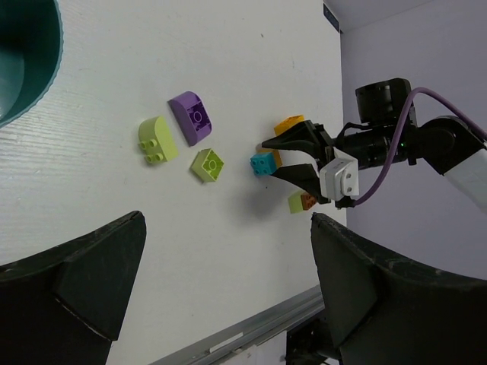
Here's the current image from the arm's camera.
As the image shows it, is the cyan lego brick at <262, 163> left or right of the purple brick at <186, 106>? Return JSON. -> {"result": "right"}
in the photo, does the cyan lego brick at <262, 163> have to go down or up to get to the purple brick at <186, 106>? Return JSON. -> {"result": "up"}
